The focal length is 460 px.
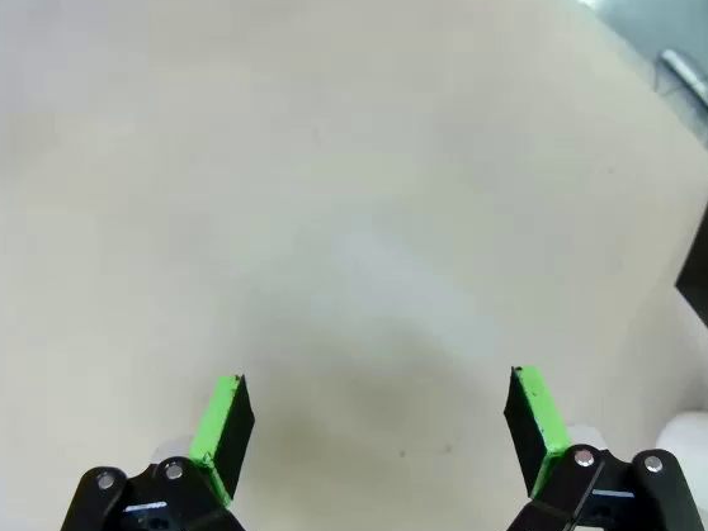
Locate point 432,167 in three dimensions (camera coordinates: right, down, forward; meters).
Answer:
(0.046, -0.057, 0.264)

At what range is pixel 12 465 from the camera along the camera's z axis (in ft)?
0.710

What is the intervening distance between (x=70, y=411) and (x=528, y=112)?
1.116ft

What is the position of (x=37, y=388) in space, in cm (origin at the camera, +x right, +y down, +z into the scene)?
(-18.9, 7.4, 22.4)

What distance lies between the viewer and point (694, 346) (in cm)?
27.9

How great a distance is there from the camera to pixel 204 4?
257mm

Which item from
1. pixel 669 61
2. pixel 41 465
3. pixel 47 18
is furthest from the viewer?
pixel 669 61

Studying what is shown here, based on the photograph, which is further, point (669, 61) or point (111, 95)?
point (669, 61)

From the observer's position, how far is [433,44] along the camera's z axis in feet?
0.895

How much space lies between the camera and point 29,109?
23.7cm

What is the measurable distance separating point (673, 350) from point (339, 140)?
27.6cm

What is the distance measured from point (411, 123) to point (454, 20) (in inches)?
3.46

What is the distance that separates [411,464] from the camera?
247mm

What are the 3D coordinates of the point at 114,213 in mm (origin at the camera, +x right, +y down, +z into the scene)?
(-137, -30, 240)

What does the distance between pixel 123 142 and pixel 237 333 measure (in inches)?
5.20

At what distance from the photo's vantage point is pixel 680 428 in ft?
0.837

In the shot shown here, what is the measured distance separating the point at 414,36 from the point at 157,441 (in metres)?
0.292

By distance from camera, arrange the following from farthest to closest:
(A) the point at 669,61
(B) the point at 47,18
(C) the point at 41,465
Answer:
1. (A) the point at 669,61
2. (B) the point at 47,18
3. (C) the point at 41,465

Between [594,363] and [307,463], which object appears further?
[594,363]

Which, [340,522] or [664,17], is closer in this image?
[340,522]

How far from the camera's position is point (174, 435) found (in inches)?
9.18

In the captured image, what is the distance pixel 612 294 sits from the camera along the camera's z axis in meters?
0.273

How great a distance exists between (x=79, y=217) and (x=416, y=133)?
0.676ft
